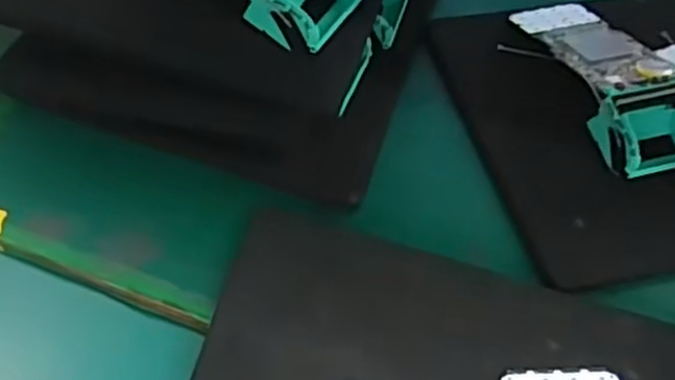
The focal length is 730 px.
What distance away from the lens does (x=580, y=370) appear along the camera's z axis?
0.421 meters

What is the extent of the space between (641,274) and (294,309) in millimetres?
227

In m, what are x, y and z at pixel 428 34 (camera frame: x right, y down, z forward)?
(0.074, -0.128, 0.608)

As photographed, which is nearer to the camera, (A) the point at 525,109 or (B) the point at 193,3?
(B) the point at 193,3

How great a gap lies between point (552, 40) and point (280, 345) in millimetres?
322

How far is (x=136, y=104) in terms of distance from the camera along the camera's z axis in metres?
0.486

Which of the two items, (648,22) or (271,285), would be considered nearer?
(271,285)

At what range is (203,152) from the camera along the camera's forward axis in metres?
0.476

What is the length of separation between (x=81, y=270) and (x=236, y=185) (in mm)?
113

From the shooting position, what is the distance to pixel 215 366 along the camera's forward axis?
16.13 inches

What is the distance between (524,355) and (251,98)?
22.7 cm

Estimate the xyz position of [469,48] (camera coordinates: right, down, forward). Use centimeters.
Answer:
(10.7, -11.5, 60.0)

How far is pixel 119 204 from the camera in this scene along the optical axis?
0.479m

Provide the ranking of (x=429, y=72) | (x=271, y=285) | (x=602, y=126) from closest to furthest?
1. (x=271, y=285)
2. (x=602, y=126)
3. (x=429, y=72)

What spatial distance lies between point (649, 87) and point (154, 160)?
343 mm

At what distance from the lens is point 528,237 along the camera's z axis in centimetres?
48.5

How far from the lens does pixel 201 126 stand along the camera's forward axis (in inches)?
18.72

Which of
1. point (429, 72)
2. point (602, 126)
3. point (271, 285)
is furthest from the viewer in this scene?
point (429, 72)

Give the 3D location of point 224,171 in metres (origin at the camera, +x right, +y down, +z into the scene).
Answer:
(-0.075, -0.012, 0.474)

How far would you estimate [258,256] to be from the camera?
1.450ft

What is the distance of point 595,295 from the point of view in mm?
459

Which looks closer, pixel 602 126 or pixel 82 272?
pixel 82 272

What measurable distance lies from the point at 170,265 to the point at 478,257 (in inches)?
7.75
